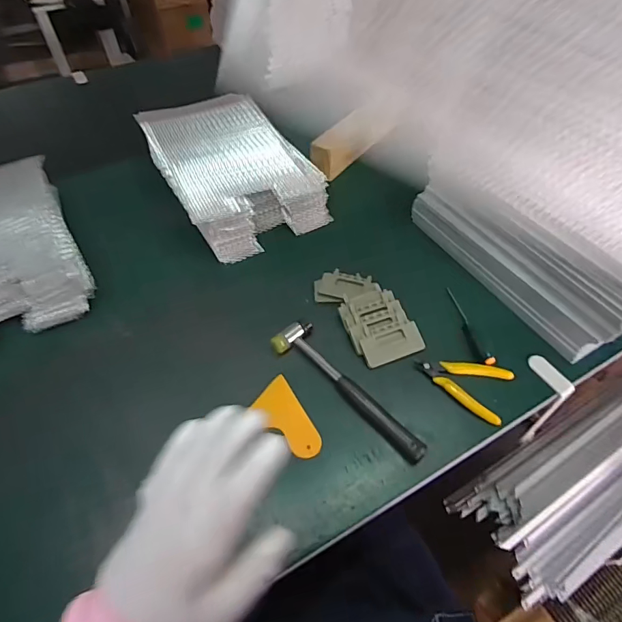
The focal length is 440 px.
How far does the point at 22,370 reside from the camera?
55.6 centimetres

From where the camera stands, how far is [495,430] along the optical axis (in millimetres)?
531

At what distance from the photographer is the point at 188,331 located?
24.10 inches

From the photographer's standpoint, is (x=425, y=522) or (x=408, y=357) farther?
(x=425, y=522)

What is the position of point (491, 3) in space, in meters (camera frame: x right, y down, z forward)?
(0.202, -0.345, 0.488)

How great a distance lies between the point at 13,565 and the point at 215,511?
315 millimetres

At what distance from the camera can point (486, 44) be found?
50.8 centimetres

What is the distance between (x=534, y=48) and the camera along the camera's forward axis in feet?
1.568

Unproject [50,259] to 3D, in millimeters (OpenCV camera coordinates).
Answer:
(-354, -70, 592)

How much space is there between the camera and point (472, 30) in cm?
51.0

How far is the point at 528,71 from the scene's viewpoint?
1.610 feet

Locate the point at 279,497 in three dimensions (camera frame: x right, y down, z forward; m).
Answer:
(-0.034, 0.206, 0.483)

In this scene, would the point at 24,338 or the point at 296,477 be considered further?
the point at 24,338

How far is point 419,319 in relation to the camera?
0.781m

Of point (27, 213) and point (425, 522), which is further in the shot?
point (425, 522)

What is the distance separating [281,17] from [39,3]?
208.6 cm

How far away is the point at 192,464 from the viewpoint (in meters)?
0.271

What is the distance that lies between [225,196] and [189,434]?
45.5 centimetres

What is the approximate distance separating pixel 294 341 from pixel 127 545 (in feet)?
1.157

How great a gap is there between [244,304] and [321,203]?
0.222m

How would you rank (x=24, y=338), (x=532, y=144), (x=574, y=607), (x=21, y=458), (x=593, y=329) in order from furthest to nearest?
1. (x=574, y=607)
2. (x=24, y=338)
3. (x=593, y=329)
4. (x=21, y=458)
5. (x=532, y=144)

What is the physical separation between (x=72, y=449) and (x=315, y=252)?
463 mm

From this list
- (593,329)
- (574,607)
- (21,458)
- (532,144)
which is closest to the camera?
(532,144)
